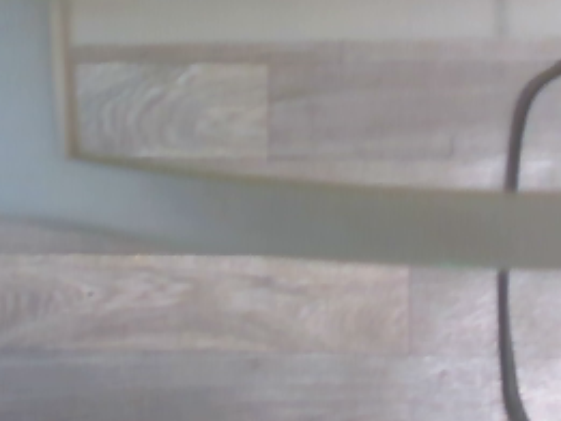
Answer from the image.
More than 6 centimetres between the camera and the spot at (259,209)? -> Yes.
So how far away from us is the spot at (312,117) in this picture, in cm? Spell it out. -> Ninety centimetres.
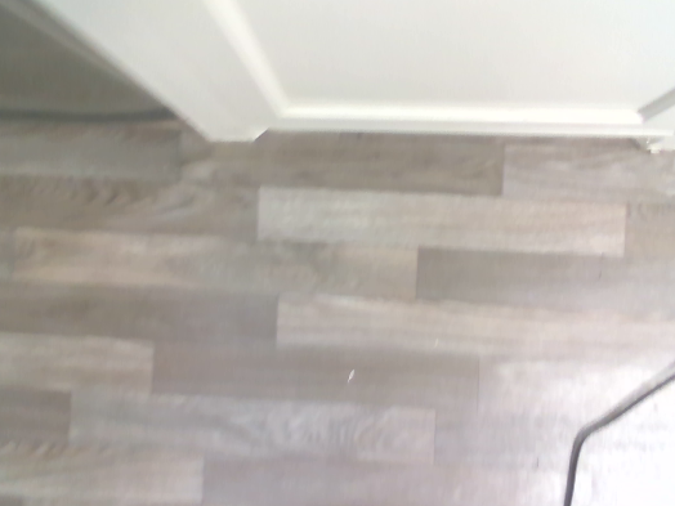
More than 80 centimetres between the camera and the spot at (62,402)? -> Yes.
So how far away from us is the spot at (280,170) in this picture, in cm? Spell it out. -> Ninety-five centimetres.
